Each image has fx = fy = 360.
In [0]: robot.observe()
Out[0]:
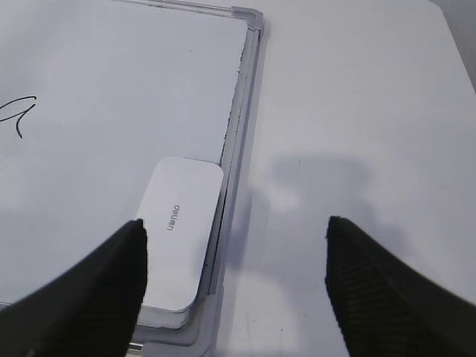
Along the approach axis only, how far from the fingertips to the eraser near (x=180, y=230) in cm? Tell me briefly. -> About 14.3 cm, forward only.
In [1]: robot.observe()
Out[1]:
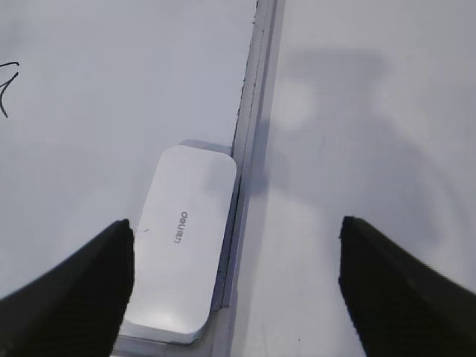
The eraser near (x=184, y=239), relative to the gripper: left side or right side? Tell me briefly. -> I'd say left.
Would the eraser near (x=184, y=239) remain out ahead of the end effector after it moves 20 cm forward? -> no
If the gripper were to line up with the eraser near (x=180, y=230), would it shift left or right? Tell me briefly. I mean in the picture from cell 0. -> The answer is left.
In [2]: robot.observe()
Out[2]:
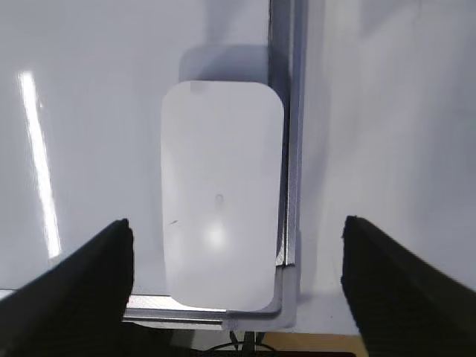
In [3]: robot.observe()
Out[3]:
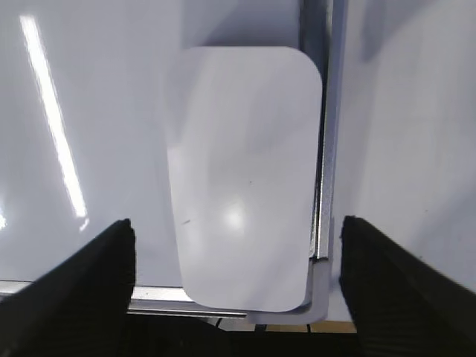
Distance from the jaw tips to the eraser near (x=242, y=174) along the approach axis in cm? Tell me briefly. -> 4.2 cm ahead.
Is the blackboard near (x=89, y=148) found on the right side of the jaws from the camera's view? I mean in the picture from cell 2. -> no
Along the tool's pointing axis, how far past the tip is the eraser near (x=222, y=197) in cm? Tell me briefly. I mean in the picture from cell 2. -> Something like 6.9 cm.
